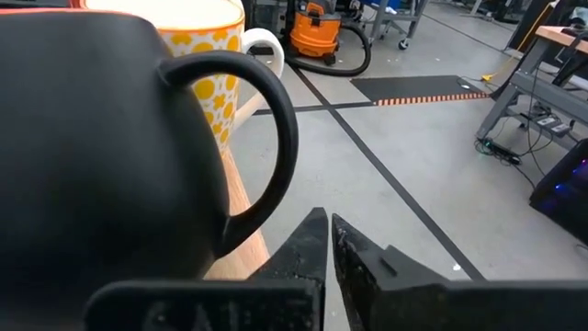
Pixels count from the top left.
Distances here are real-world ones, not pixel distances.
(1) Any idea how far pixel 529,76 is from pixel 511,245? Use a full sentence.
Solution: A straight line from pixel 529,76 to pixel 511,245 would be 4.0 ft long.
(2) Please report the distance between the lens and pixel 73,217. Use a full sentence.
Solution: In this image, the depth of pixel 73,217 is roughly 0.3 ft.
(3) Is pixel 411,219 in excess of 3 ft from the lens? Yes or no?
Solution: Yes.
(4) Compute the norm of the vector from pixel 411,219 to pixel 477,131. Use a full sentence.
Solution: A string stretched from pixel 411,219 to pixel 477,131 would measure 4.3 ft.
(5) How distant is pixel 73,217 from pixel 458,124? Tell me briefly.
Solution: distance from pixel 458,124 to pixel 73,217 is roughly 9.1 ft
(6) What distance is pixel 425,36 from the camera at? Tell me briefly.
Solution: In camera coordinates, pixel 425,36 has a depth of 13.9 ft.
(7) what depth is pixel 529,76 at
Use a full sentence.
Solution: Seen from the camera, pixel 529,76 lies at a depth of 6.6 ft.
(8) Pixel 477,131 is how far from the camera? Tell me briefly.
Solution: The camera is separated from pixel 477,131 by 7.8 ft.
